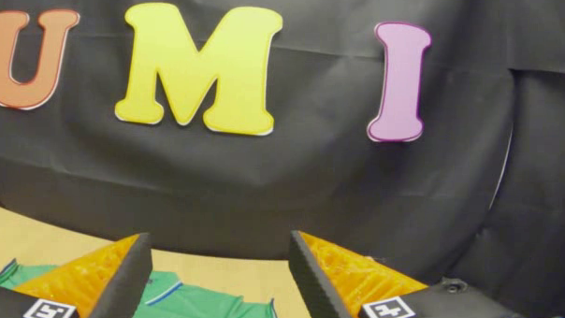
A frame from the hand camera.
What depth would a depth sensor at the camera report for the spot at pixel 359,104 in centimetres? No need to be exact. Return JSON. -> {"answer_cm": 64}
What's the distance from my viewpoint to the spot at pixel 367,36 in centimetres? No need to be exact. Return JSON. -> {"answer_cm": 62}
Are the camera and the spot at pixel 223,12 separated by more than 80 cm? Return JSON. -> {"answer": false}
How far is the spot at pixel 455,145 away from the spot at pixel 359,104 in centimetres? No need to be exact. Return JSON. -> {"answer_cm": 31}
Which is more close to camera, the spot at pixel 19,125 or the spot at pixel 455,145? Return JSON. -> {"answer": "spot at pixel 19,125"}
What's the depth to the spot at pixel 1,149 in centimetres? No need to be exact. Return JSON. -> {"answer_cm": 52}
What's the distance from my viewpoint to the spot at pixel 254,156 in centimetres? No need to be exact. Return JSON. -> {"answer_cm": 64}
